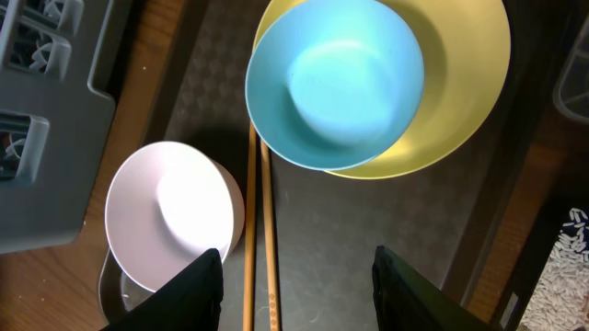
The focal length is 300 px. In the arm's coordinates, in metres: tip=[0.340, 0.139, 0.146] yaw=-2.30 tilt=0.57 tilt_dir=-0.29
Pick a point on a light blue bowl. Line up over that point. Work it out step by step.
Light blue bowl: at (334, 77)
Spot straight below the gripper: (342, 221)
Error right in the image ~ -0.003 m
Error up in the image ~ 0.115 m
Image right, in the arm's axes = (cos(yaw), sin(yaw)) = (cos(-2.30), sin(-2.30)) = (-0.666, -0.746)
Image up, in the arm's axes = (-sin(yaw), cos(yaw)) = (0.746, -0.666)
Move = error right * image right + error up * image up = -0.003 * (-0.666, -0.746) + 0.115 * (0.746, -0.666) = (0.088, -0.074) m
New position = tip + move = (0.340, 0.139) + (0.088, -0.074) = (0.428, 0.065) m
Length of the move = sqrt(0.088**2 + (-0.074)**2) = 0.115 m
Lined up before moving (within 0.02 m)? 0.115 >= 0.02, so no
